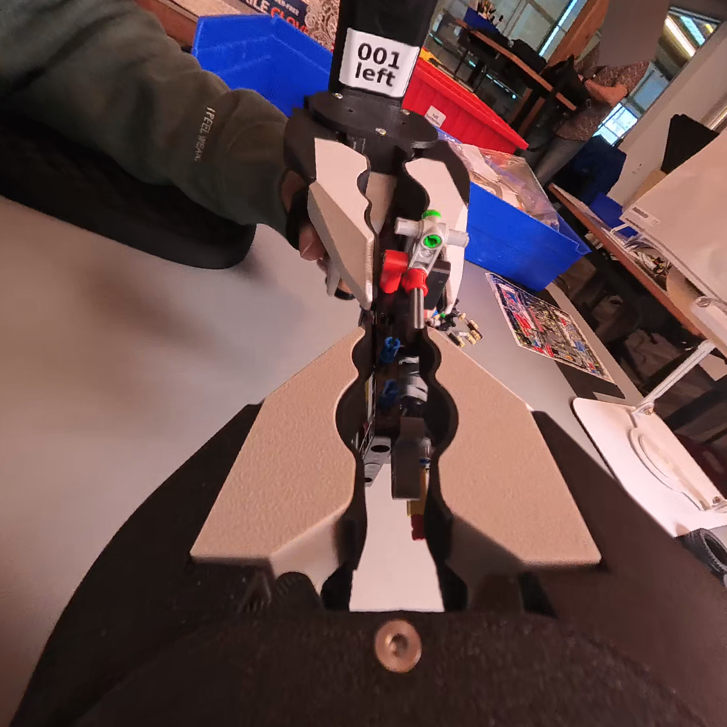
Prompt: Distance of the surface at 188,437 from the lens?
Response: About 222 mm.

Prompt: Tell me how far into the scene the blue bin at 517,230 sits, measured from the camera.
Response: 557 mm.

Prompt: How far is the surface at 669,499 from me, looking through this camera?
Response: Somewhere near 406 mm.

Prompt: I need to know if the sticker sheet at 547,328 is closer than 1000 mm to the camera. True or false?
Response: True.

Prompt: Let me check the distance from the blue bin at 517,230 to the sticker sheet at 547,328.
Response: That's roughly 153 mm.

